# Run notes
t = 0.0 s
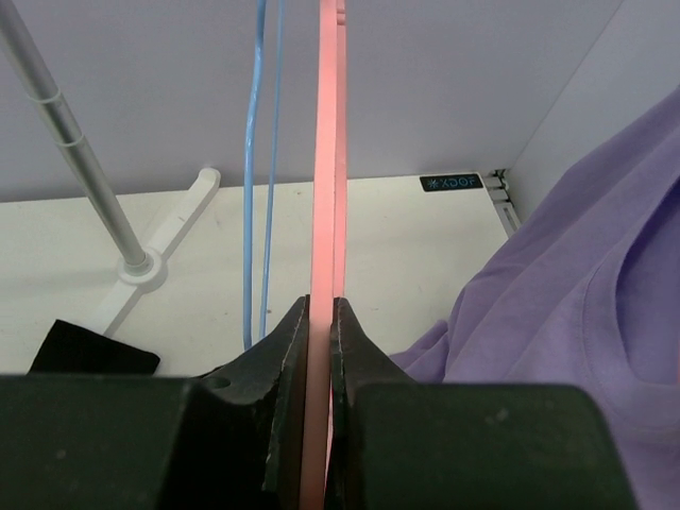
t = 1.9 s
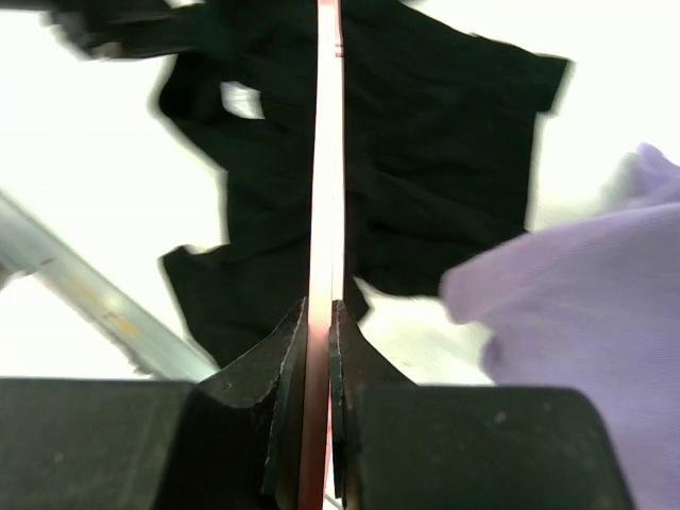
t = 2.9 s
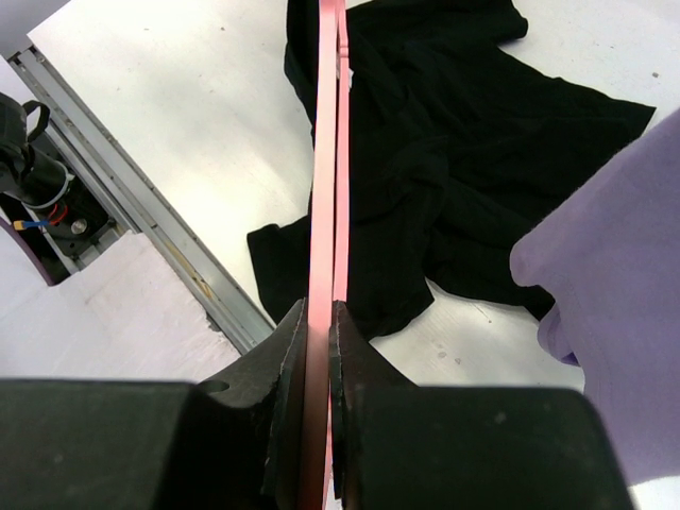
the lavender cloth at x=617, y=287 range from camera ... 17.6 centimeters
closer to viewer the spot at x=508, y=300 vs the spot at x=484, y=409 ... the spot at x=484, y=409
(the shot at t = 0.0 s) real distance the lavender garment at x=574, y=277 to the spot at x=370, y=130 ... 40.9 centimeters
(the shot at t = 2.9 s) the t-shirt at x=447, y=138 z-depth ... 44.5 centimeters
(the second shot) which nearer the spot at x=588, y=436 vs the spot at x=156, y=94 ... the spot at x=588, y=436
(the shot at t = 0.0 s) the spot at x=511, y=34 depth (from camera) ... 52.3 centimeters
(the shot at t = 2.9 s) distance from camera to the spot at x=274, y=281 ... 43.1 centimeters
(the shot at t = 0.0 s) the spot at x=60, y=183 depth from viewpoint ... 60.5 centimeters
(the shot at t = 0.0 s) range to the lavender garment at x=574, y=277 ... 29.0 centimeters
